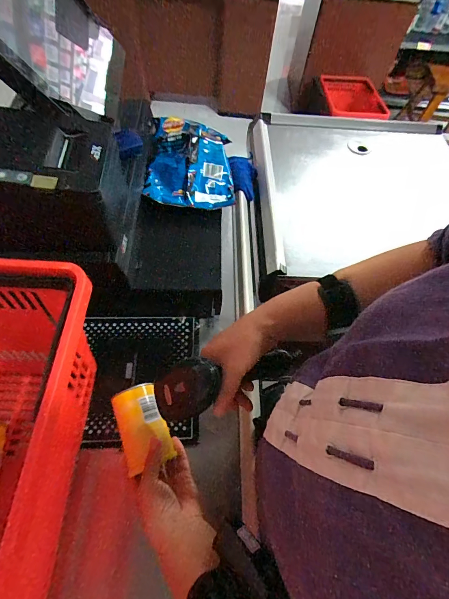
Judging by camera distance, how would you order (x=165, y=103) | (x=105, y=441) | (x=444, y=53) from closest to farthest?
(x=105, y=441)
(x=444, y=53)
(x=165, y=103)

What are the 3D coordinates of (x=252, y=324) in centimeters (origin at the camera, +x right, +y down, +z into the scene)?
(3.4, 3.0, 39.6)

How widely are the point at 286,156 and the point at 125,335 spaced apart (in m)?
0.76

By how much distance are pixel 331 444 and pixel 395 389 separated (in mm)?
54

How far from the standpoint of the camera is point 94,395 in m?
0.55

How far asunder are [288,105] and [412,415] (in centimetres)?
260.5

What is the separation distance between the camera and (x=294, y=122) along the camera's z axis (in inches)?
37.04

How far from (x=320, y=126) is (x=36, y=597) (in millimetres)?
1145

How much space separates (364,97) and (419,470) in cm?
242.1

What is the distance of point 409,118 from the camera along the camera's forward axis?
2.04 metres

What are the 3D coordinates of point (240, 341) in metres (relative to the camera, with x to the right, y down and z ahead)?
(0.019, 0.051, 0.394)

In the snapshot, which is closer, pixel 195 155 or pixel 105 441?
pixel 105 441

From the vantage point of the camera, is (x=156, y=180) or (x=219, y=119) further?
(x=219, y=119)

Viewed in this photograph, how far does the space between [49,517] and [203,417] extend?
0.25 meters

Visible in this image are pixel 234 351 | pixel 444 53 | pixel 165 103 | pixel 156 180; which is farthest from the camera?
pixel 165 103

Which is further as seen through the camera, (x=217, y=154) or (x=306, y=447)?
(x=217, y=154)

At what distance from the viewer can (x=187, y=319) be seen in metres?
0.63

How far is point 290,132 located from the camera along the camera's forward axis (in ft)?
3.13

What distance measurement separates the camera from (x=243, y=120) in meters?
2.14

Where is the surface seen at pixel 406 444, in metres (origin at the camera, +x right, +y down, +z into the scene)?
(0.089, 0.071, 0.159)

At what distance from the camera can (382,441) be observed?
171mm

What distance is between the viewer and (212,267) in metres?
0.62

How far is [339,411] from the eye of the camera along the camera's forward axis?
0.21 m
